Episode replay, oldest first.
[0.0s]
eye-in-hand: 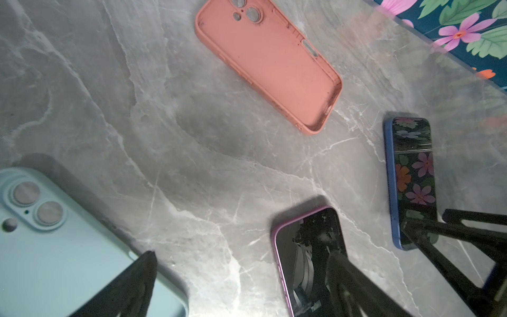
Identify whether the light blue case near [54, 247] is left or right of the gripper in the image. For the light blue case near [54, 247], it's left.
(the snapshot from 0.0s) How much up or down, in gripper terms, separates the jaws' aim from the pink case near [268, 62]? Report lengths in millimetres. The pink case near [268, 62] is 90 millimetres up.
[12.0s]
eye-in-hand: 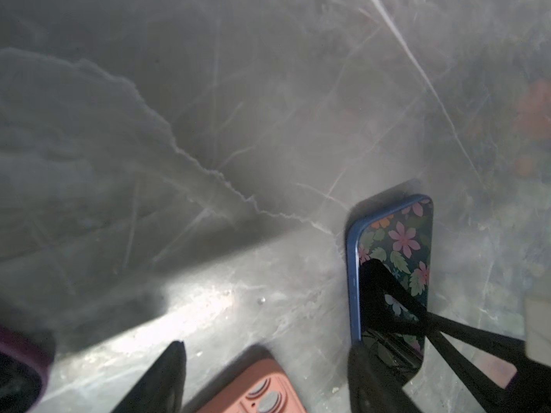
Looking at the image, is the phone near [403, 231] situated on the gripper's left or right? Going by the photo, right.
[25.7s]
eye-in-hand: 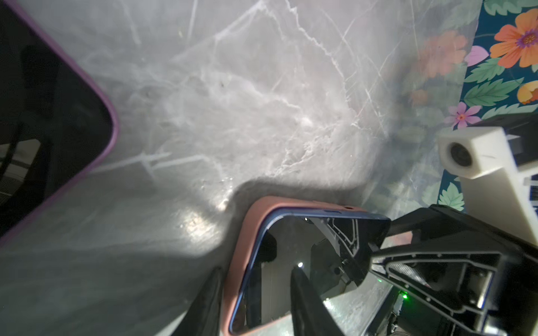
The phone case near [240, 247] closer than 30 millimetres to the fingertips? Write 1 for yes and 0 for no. 1
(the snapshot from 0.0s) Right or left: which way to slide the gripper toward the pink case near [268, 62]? Right!
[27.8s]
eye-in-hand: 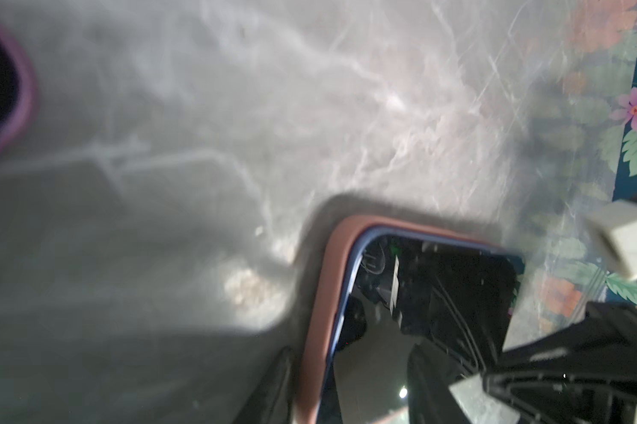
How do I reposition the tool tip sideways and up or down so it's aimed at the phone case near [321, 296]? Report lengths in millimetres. I'd say 9 millimetres to the left and 20 millimetres up.
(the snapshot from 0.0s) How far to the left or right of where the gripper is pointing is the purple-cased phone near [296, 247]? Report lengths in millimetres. Roughly 49 millimetres to the right.
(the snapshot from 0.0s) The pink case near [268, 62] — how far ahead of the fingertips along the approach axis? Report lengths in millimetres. About 133 millimetres along the axis.
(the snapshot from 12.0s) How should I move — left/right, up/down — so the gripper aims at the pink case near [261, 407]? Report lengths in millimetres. 3 millimetres to the left and 73 millimetres down, then it's aligned.
